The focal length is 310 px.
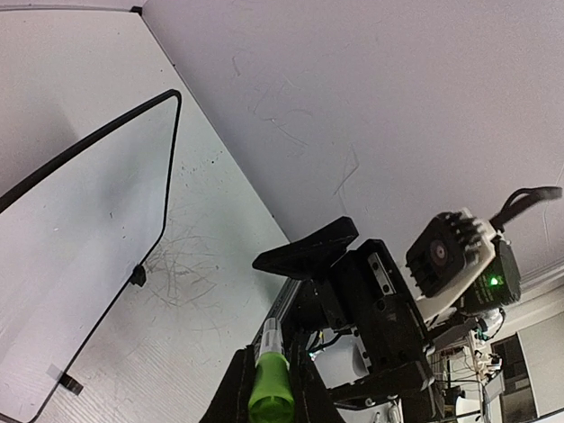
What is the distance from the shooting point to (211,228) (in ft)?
1.703

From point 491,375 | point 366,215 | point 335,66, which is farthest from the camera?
point 491,375

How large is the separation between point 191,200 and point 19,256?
37.4 centimetres

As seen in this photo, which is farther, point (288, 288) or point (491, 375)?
point (491, 375)

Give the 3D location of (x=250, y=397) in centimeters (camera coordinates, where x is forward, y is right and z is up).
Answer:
(6.6, -0.7, -4.6)

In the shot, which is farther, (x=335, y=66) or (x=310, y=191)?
(x=310, y=191)

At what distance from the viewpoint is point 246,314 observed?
0.497 meters

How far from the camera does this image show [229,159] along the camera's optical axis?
643mm

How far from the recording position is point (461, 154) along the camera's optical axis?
0.528 meters

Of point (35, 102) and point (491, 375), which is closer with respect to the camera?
point (35, 102)

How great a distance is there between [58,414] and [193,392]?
184mm

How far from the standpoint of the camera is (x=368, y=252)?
0.768ft

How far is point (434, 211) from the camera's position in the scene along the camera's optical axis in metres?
0.592

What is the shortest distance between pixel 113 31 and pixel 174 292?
527mm

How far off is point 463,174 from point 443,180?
1.75 inches

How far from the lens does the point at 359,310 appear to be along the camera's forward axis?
0.740 feet

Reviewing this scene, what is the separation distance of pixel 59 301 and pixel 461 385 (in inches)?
169.65

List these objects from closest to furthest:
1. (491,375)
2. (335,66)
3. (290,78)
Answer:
(335,66), (290,78), (491,375)

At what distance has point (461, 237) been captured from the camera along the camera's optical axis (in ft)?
0.478

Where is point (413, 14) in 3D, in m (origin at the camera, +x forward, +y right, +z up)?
(0.452, 0.247, 0.362)

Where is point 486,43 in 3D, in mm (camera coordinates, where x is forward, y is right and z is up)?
(420, 380, 306)

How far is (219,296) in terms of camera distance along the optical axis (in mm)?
467

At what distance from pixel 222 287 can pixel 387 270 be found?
32.2cm
